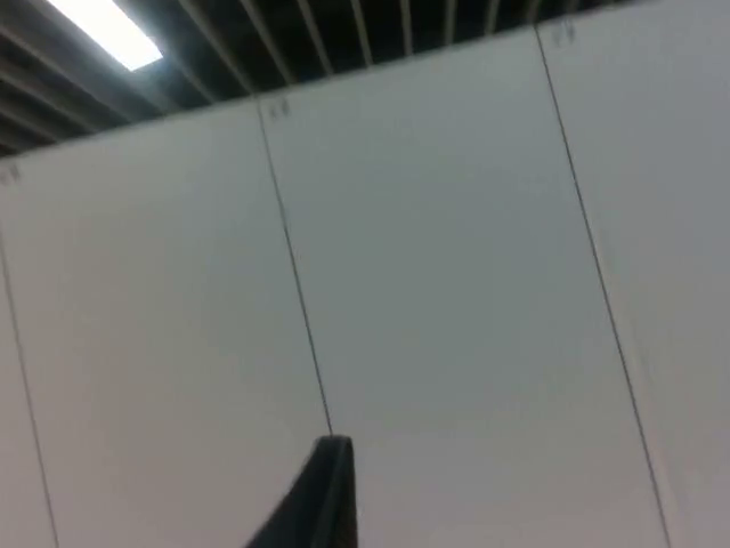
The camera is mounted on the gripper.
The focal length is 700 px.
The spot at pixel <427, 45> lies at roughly 3823 millimeters from the camera.
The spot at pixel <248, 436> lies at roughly 930 millimeters from the camera.
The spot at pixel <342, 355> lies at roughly 920 millimeters from the camera.
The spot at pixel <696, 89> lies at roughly 919 millimeters from the camera.
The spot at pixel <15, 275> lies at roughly 957 millimeters from the camera.
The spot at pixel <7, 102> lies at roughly 3604 millimeters from the camera.
